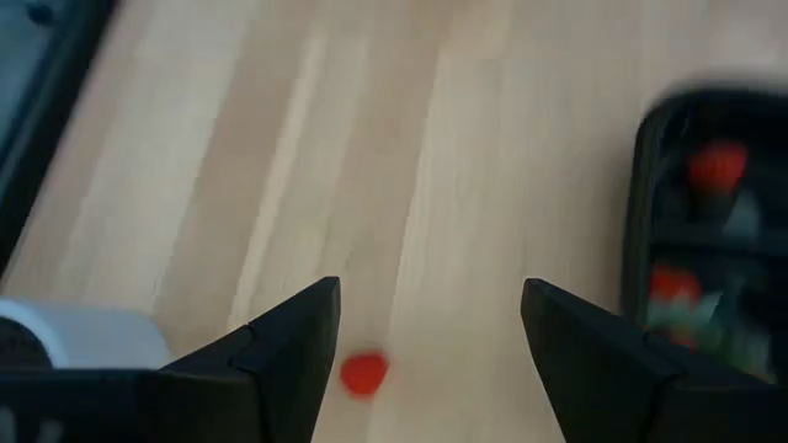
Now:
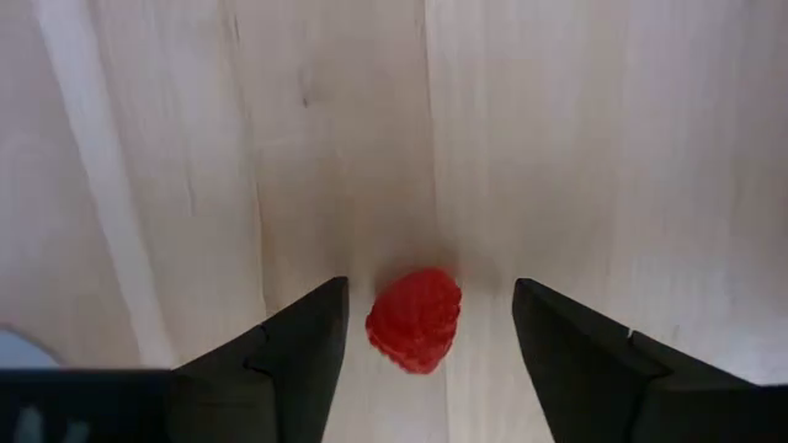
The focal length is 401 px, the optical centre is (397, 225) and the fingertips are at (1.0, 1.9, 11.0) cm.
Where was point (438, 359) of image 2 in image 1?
[375, 389]
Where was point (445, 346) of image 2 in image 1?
[378, 384]
